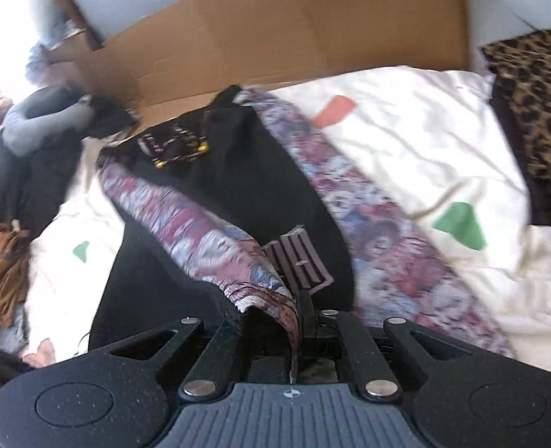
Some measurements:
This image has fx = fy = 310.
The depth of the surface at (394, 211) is 25.8 centimetres.
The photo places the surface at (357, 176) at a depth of 30.3 centimetres.
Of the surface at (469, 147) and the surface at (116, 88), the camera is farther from the surface at (116, 88).
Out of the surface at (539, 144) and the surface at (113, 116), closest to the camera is the surface at (539, 144).
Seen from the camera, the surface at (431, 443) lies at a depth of 3.8 centimetres.
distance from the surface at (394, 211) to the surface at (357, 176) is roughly 6.2 centimetres
